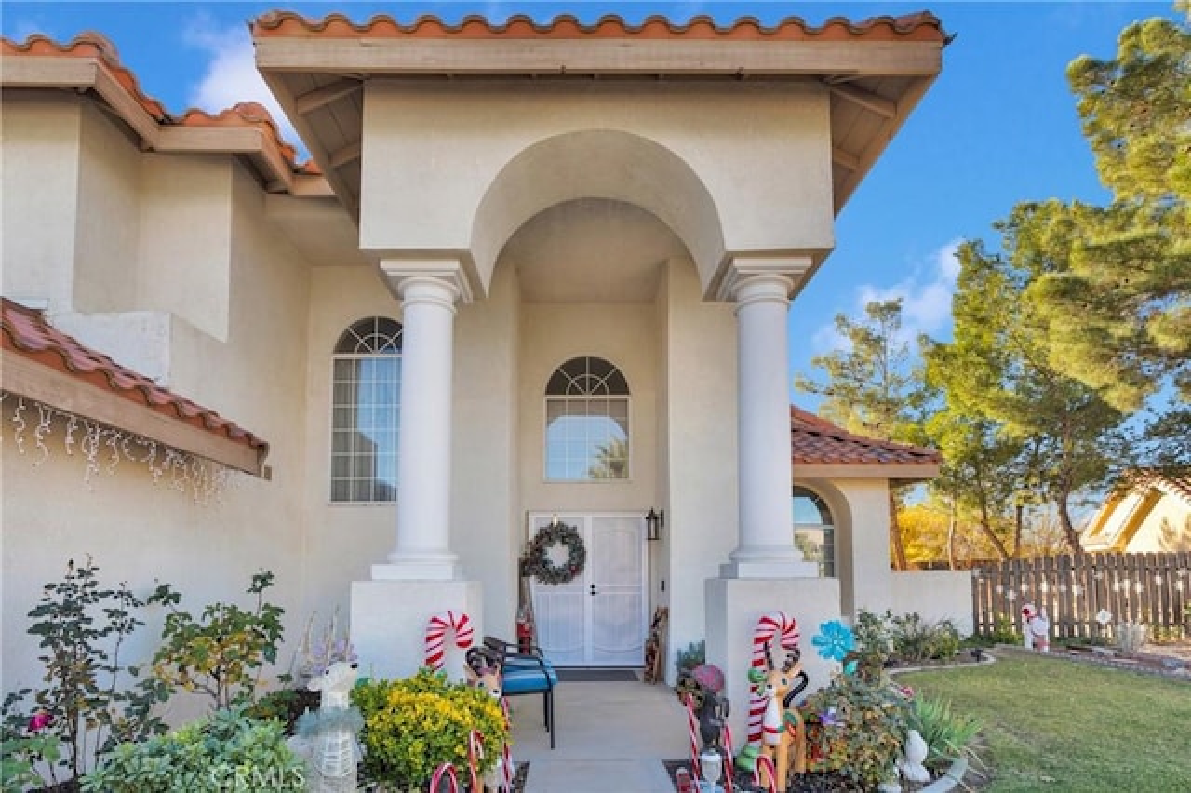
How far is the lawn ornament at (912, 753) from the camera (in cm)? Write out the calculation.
Edges: (911, 728), (915, 782)
Real size ≈ 36.5 cm
Size in the image = sqrt((915 - 911)^2 + (782 - 728)^2) = 54 px
Focal length ≈ 870 px
Distance = focal length * real size / size in the image = 870 * 36.5 / 54 = 588.1 cm
